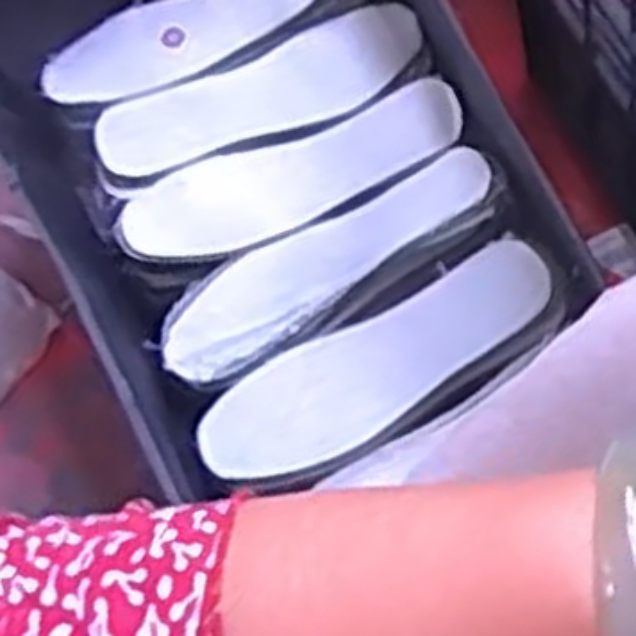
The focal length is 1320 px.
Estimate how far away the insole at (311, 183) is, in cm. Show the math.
Opposite edges: (122, 248), (461, 107)
Physical size ≈ 23.5 cm
Size in the image = √((461 − 122)² + (248 − 107)²) = 367 px
Distance = focal length × physical size ÷ size in the image = 1320 × 23.5 ÷ 367 = 84.5 cm
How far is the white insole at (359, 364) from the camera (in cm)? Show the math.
Opposite edges: (205, 467), (553, 284)
Physical size ≈ 22.8 cm
Size in the image = √((553 − 205)² + (467 − 284)²) = 393 px
Distance = focal length × physical size ÷ size in the image = 1320 × 22.8 ÷ 393 = 76.6 cm
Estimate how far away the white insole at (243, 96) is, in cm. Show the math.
Opposite edges: (101, 167), (420, 33)
Physical size ≈ 23.1 cm
Size in the image = √((420 − 101)² + (167 − 33)²) = 346 px
Distance = focal length × physical size ÷ size in the image = 1320 × 23.1 ÷ 346 = 88.1 cm
